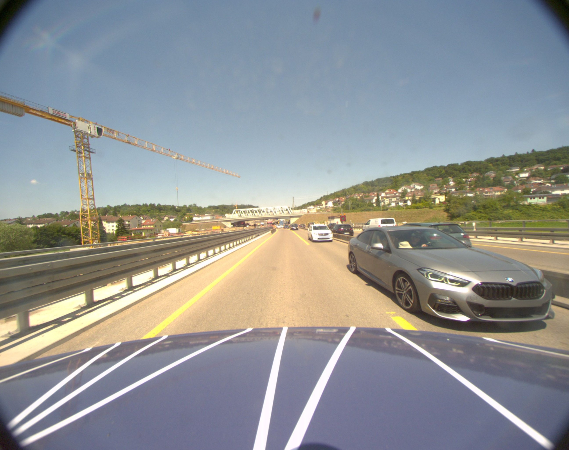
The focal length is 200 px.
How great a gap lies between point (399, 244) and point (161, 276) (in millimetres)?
7764

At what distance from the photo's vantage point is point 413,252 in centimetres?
450

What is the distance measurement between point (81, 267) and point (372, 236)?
20.9 ft

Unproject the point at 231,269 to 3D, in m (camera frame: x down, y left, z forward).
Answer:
(1.65, 2.12, 7.74)

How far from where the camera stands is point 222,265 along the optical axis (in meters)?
8.74

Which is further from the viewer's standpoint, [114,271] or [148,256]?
[148,256]

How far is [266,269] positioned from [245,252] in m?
5.22

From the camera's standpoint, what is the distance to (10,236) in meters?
45.7

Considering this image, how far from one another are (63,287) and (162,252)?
264 cm

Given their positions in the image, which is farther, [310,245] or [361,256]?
[310,245]

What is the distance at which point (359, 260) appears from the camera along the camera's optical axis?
5.18m

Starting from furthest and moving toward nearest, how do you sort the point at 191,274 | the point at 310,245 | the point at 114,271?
the point at 310,245
the point at 191,274
the point at 114,271

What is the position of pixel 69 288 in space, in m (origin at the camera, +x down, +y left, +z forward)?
(1.03, 3.62, 3.35)

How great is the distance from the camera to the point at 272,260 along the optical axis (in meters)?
9.34

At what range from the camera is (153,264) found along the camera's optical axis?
5492 millimetres

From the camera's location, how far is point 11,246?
5162 cm

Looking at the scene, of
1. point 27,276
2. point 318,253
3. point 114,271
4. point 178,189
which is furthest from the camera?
point 178,189

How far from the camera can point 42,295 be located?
2.99 m

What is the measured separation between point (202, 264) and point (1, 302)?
20.1ft

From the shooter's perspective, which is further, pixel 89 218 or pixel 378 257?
pixel 89 218

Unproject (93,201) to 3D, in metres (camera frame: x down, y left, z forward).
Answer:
(-5.65, 42.79, 44.57)

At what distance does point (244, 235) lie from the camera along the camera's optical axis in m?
17.4

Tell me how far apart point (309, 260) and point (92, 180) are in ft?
190
